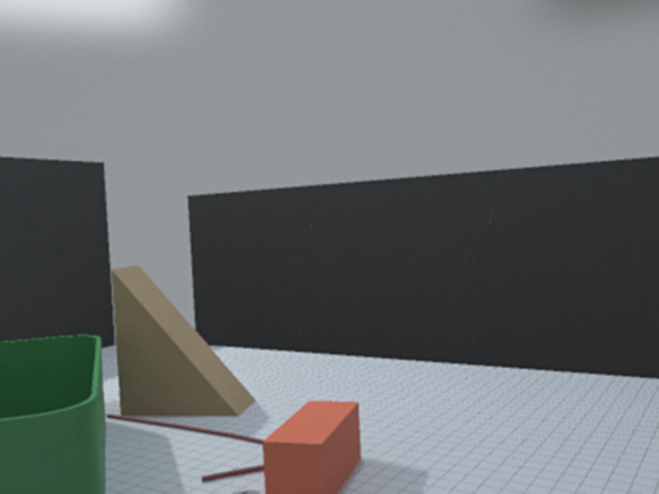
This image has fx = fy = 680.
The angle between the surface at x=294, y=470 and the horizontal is 90°.
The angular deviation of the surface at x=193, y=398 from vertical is 0°.
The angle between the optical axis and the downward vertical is 88°.
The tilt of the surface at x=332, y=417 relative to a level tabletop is 1°.
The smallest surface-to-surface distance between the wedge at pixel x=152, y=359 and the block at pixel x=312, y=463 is 13.5 cm.
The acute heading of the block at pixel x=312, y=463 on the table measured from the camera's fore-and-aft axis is 16°.
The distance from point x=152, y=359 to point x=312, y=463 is 28.1 cm.
